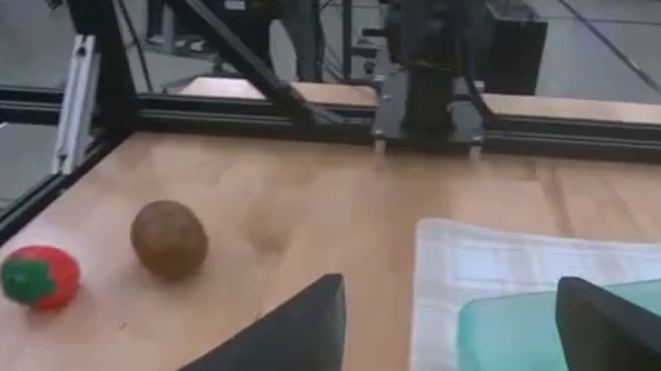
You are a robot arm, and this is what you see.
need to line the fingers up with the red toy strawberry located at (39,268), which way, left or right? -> left
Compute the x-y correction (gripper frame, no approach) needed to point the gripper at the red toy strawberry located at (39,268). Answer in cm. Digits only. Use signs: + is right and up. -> -25.3, -8.8
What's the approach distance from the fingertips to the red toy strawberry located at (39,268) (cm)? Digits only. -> 20.3
